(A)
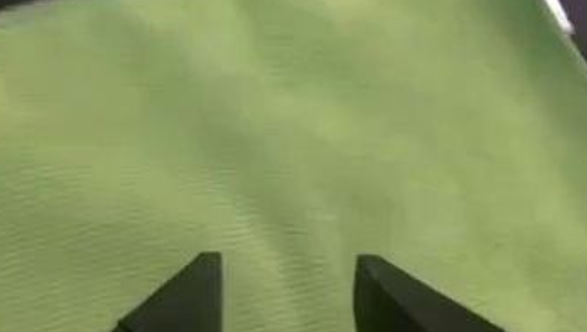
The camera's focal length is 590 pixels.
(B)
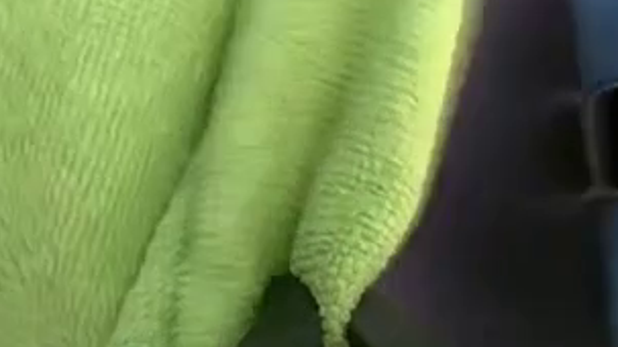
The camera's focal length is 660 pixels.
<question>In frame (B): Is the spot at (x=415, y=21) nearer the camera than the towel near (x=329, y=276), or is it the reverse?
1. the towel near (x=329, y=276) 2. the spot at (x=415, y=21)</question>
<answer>1</answer>
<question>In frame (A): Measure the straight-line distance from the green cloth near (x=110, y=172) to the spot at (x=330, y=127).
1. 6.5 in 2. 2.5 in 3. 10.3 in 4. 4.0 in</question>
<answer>2</answer>
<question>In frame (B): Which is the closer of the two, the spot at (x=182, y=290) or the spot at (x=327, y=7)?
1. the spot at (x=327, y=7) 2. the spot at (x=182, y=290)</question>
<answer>2</answer>
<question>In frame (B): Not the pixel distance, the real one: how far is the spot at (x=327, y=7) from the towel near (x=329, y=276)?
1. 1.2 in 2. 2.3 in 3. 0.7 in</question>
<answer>2</answer>
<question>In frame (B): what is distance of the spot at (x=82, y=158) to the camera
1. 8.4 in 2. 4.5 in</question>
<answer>2</answer>
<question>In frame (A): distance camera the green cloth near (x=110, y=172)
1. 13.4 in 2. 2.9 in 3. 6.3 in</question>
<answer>3</answer>
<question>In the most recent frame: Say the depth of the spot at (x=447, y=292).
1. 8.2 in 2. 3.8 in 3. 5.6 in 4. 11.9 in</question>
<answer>1</answer>
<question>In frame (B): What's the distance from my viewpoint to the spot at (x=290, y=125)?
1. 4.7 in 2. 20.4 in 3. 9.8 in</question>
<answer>1</answer>
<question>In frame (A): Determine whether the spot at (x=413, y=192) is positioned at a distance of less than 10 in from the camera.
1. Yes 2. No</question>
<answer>1</answer>
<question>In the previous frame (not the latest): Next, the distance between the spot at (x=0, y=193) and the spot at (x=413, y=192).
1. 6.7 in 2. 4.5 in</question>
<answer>2</answer>
